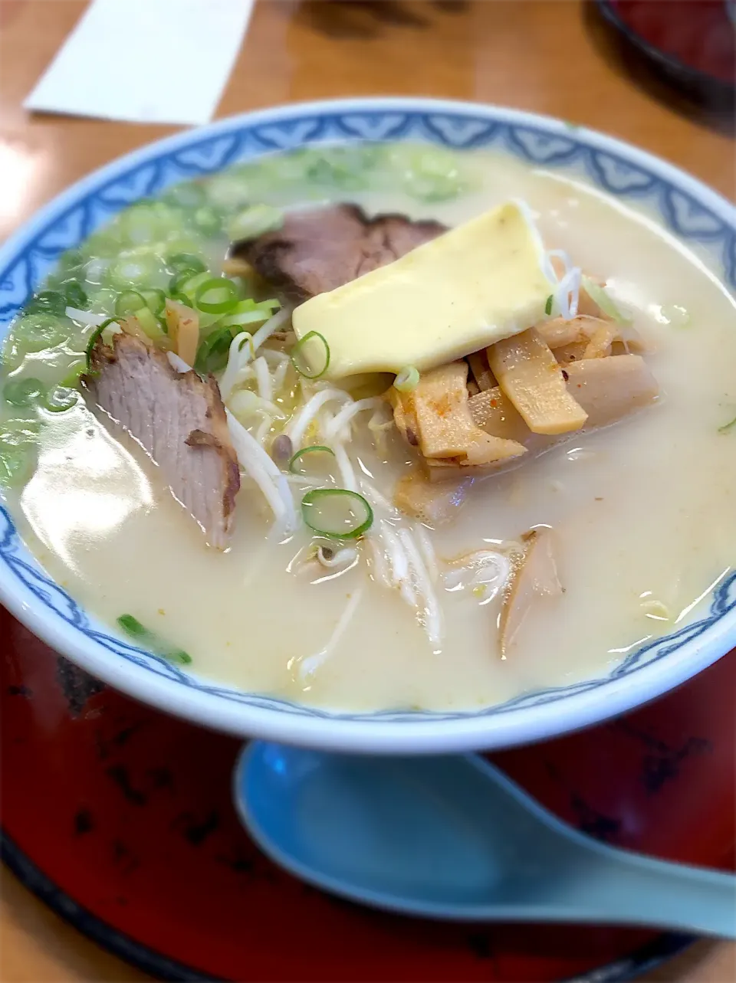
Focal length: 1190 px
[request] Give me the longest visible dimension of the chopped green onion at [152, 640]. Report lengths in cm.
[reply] 2.0 cm.
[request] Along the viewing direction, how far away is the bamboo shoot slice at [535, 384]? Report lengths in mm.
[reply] 312 mm.
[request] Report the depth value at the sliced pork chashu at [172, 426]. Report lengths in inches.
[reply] 12.2 in.
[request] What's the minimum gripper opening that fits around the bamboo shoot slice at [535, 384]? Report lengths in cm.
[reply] 1.5 cm.
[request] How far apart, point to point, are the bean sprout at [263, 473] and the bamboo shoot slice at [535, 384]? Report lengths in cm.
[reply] 7.5 cm.
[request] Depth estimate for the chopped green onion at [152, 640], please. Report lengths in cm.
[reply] 28.2 cm.
